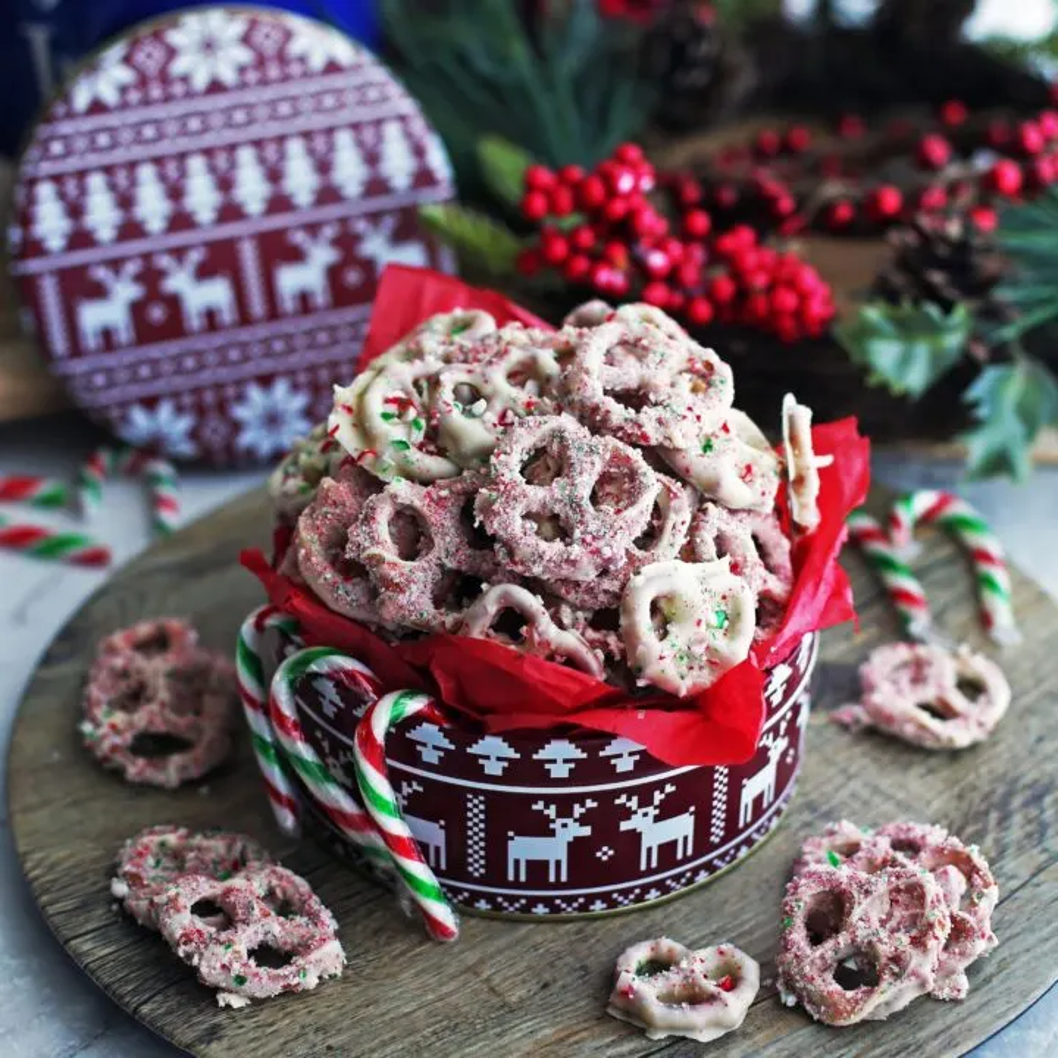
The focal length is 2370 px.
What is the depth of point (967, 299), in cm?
90.2
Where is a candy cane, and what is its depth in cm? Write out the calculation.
Position in the image: (390, 805)
Opposite edges: (378, 700), (434, 938)
Apparent span = √((434 − 378)² + (938 − 700)²) = 244 px
Physical span ≈ 7.2 cm
Depth = focal length × physical span / apparent span = 2370 × 7.2 / 244 = 69.9 cm
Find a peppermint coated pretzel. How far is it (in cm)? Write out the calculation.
Position in the image: (250, 932)
Opposite edges: (157, 913), (344, 952)
Apparent span = √((344 − 157)² + (952 − 913)²) = 191 px
Physical span ≈ 5.6 cm
Depth = focal length × physical span / apparent span = 2370 × 5.6 / 191 = 69.5 cm
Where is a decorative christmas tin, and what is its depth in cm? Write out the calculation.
Position in the image: (219, 228)
Opposite edges: (118, 435), (321, 25)
Apparent span = √((321 − 118)² + (435 − 25)²) = 458 px
Physical span ≈ 18.4 cm
Depth = focal length × physical span / apparent span = 2370 × 18.4 / 458 = 95.2 cm
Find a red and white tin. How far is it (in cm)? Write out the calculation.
Position in the image: (570, 801)
Opposite edges: (306, 801), (786, 801)
Apparent span = 786 − 306 = 480 px
Physical span ≈ 14.3 cm
Depth = focal length × physical span / apparent span = 2370 × 14.3 / 480 = 70.6 cm
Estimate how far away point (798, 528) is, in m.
0.728
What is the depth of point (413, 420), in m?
0.705
